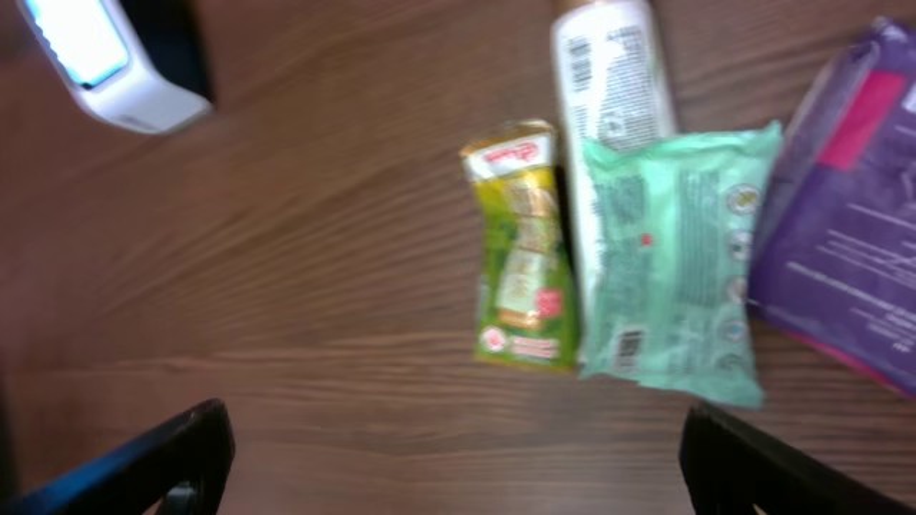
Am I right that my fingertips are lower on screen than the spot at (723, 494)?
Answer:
No.
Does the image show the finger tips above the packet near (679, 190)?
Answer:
No.
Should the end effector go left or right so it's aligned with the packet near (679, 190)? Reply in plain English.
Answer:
In this image, the packet near (679, 190) sits on the gripper's right.
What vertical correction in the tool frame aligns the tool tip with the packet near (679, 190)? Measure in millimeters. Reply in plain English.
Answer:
According to the wrist camera, the packet near (679, 190) sits relative to the claw's center line at 12 mm up.
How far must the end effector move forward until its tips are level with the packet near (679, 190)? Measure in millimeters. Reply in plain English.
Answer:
Along where the gripper points, the separation between its tips and the packet near (679, 190) is 128 mm.
